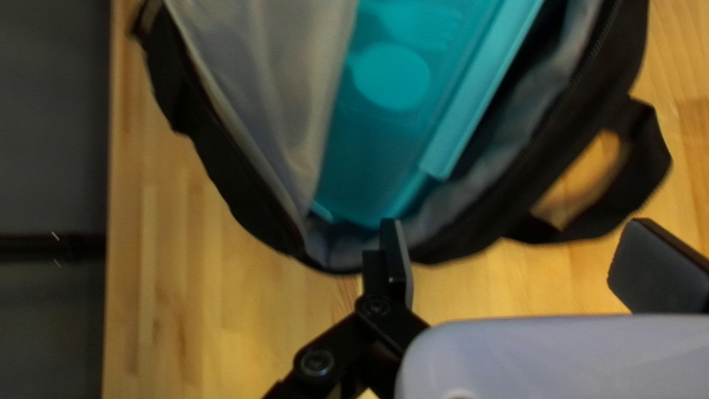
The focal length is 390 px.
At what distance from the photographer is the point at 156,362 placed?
1.524 feet

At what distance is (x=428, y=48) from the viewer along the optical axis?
0.728 feet

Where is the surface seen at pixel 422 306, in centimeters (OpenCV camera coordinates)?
(5.8, 8.2, 32.0)

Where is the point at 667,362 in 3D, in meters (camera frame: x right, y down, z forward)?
(0.058, 0.029, 0.071)

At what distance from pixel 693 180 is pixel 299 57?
254mm

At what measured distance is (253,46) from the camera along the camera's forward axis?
0.17 meters

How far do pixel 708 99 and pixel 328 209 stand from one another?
25.0cm

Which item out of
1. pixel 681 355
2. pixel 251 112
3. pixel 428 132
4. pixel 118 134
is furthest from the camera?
pixel 118 134

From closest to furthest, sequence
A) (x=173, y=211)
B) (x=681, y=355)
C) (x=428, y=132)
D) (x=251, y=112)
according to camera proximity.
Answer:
(x=681, y=355), (x=251, y=112), (x=428, y=132), (x=173, y=211)

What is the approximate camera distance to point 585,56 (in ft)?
0.60

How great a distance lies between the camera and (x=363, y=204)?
9.03 inches

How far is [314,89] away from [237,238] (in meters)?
0.28

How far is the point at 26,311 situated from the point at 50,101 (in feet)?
1.07

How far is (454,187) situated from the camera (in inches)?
8.19

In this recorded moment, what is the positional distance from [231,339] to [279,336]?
65 mm

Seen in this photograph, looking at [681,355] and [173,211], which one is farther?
[173,211]

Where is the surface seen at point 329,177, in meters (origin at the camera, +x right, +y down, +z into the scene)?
(-0.014, -0.018, 0.239)

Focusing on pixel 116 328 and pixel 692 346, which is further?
pixel 116 328

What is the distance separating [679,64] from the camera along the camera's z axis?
0.830 feet

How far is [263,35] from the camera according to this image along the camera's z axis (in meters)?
0.17

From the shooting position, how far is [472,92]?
0.21m

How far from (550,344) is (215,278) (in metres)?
0.41

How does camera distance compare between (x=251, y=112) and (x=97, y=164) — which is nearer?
(x=251, y=112)
